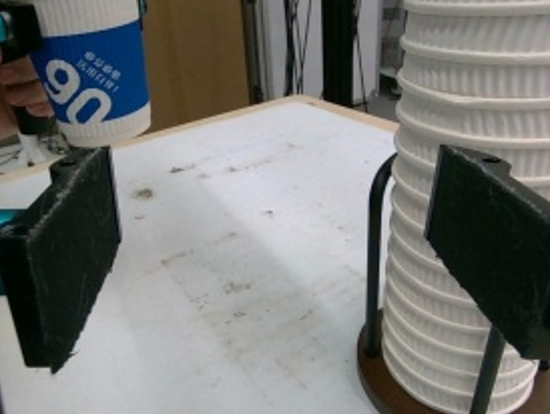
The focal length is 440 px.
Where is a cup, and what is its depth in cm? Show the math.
Location: (89, 59)
Edge pixels: (37, 72), (142, 54)
Apparent size = √((142 − 37)² + (72 − 54)²) = 107 px
True size ≈ 6.0 cm
Depth = focal length × true size / apparent size = 440 × 6.0 / 107 = 24.7 cm
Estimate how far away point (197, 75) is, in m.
2.05
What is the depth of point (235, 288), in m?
0.34
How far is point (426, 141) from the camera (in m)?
0.17
